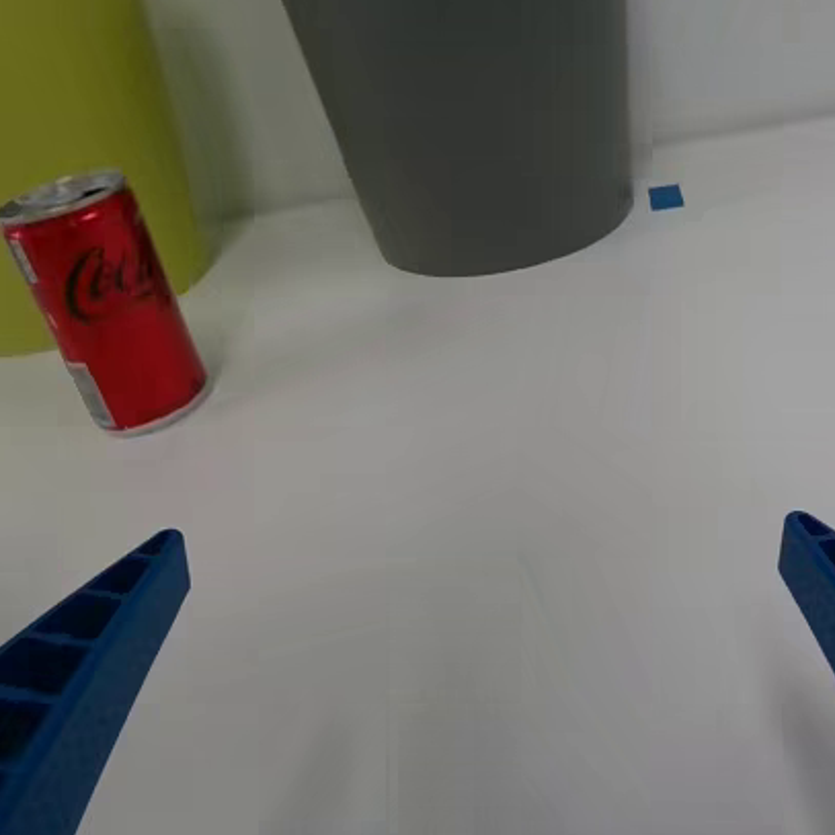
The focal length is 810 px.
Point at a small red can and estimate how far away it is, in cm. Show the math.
Position in the image: (89, 257)
Endpoints: (55, 183), (155, 426)
Apparent size = √((155 − 55)² + (426 − 183)²) = 263 px
True size ≈ 11.1 cm
Distance from the camera = focal length × true size ÷ apparent size = 810 × 11.1 ÷ 263 = 34.2 cm
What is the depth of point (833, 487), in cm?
24.5
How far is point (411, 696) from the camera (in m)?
0.208
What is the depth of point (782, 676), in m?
0.193
